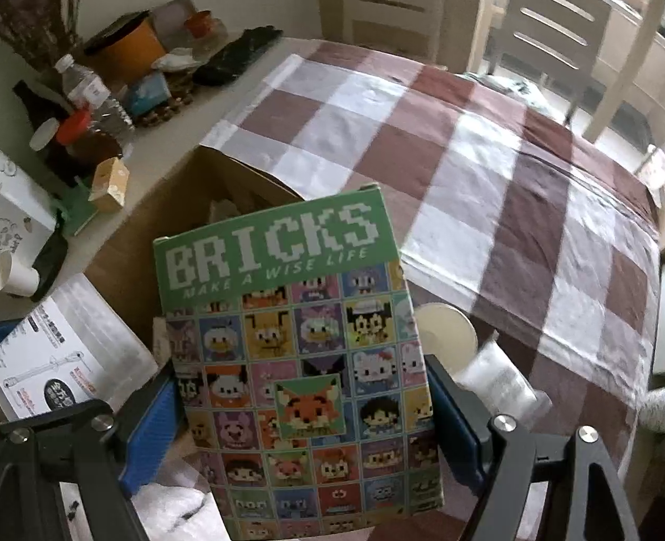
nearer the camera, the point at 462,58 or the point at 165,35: The point at 165,35
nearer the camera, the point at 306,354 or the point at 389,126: The point at 306,354
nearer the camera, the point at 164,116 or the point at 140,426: The point at 140,426
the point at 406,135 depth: 43.4 centimetres
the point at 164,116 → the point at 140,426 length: 59.3 centimetres
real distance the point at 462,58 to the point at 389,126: 90.3 centimetres
